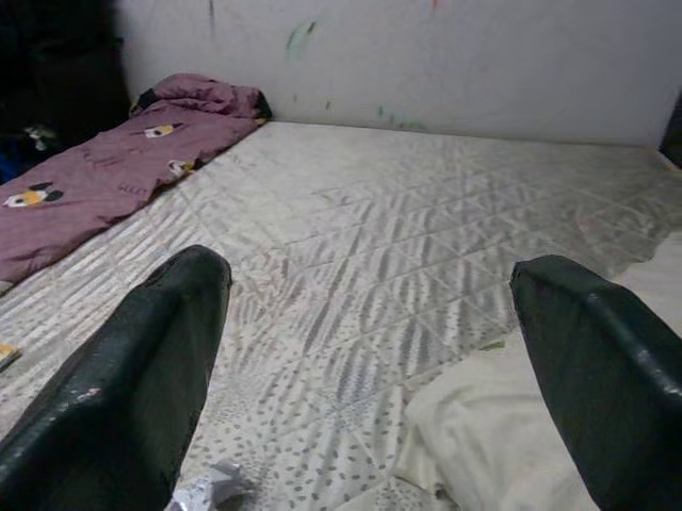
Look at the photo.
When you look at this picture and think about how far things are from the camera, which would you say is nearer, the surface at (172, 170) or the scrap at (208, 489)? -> The scrap at (208, 489) is nearer the lens.
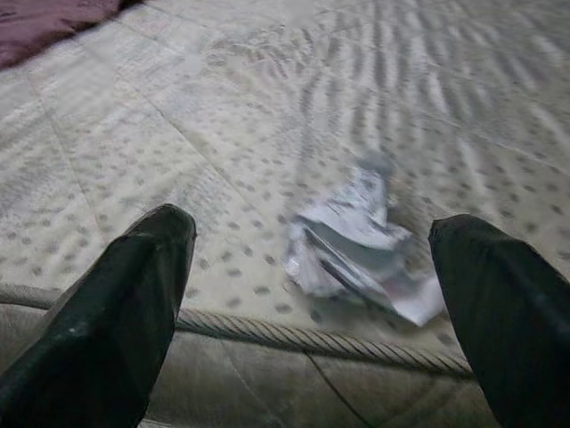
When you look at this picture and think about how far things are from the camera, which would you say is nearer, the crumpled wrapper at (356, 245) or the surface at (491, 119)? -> The crumpled wrapper at (356, 245) is nearer the lens.
